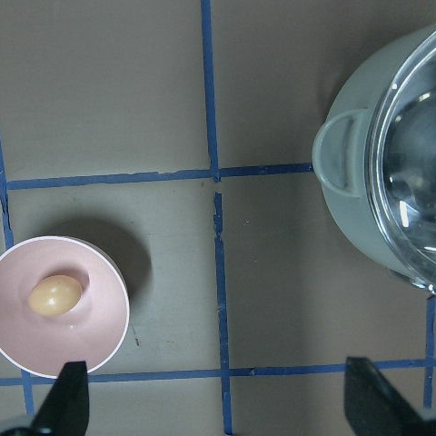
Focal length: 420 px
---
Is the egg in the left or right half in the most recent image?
left
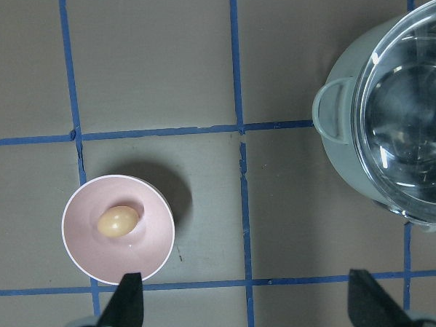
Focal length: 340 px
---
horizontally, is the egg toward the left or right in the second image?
left
